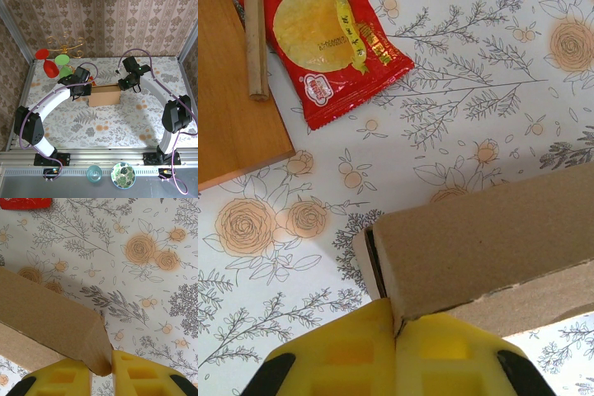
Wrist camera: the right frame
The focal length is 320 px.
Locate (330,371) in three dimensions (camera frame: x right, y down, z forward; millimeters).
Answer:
(-12, 32, 59)

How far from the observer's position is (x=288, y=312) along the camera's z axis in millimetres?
222

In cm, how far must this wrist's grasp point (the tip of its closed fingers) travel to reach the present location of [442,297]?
2.4

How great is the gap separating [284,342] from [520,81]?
264 millimetres

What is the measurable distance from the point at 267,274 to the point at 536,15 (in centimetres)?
29.0

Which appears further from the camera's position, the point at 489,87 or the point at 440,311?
the point at 489,87

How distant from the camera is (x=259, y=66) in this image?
19.5cm

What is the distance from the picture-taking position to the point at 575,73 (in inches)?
10.43

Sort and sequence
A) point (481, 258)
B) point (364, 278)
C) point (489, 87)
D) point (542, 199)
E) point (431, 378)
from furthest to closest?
point (489, 87) → point (364, 278) → point (542, 199) → point (481, 258) → point (431, 378)

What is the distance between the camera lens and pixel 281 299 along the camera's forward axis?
0.726ft

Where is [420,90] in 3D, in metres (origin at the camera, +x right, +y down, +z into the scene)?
(0.018, -0.081, 0.243)

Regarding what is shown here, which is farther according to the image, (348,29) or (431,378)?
(348,29)

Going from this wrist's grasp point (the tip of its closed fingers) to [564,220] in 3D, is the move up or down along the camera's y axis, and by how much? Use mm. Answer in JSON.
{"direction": "up", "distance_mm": 28}

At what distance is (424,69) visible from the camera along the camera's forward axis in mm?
244

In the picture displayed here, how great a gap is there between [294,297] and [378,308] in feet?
0.52

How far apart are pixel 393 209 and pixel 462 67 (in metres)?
0.12

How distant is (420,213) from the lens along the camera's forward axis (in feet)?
0.36

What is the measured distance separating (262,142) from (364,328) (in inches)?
6.58

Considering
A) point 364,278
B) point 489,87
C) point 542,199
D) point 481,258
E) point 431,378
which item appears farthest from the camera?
point 489,87

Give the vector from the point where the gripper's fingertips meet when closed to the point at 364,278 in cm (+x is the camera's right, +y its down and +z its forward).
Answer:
(-2.2, 2.1, 12.8)

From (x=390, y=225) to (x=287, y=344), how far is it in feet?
0.16

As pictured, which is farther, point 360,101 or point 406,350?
point 360,101

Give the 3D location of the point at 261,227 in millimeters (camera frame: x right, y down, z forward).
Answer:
(-94, 20, 221)

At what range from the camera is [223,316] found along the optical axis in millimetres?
215

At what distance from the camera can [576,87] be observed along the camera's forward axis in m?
0.26

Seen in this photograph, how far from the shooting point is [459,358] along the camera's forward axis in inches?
2.78

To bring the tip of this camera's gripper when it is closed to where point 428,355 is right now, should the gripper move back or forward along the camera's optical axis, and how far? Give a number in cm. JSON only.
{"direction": "back", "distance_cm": 2.3}
